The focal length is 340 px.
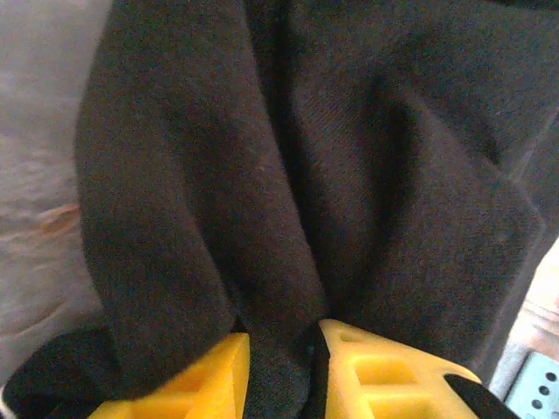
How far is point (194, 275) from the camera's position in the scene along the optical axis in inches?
2.64

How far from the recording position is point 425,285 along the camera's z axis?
0.087 meters

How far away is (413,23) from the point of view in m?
0.082

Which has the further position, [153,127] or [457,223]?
[457,223]

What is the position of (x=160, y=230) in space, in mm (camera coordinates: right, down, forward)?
(-22, 4, 65)

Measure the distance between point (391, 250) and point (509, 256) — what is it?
0.121 feet

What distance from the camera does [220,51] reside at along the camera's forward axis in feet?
0.218

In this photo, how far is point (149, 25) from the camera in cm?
6.2

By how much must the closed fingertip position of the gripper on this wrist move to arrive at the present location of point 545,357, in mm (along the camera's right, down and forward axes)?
(269, 112, 247)

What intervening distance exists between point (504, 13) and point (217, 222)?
9.0 cm

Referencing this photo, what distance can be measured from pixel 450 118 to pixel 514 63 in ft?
0.075

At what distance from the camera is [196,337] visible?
65 mm

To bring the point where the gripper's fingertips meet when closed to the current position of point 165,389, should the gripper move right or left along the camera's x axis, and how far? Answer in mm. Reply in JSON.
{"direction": "left", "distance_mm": 21}

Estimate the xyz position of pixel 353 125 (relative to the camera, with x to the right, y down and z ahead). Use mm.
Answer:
(19, -21, 84)

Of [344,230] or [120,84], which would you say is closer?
[120,84]

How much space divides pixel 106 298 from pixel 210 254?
0.022 m

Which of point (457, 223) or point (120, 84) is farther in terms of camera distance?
point (457, 223)

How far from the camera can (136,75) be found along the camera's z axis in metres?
0.062

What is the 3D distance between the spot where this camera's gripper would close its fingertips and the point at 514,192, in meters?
0.078

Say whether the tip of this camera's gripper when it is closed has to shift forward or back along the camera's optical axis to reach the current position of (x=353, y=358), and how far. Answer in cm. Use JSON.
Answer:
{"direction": "back", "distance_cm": 2.3}

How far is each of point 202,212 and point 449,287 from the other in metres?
0.066

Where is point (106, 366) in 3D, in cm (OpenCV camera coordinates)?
(-3.1, 2.8, 6.2)

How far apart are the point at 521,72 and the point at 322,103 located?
0.058 m

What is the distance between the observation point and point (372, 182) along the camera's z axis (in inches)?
3.44

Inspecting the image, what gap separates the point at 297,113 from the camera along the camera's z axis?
7.8cm
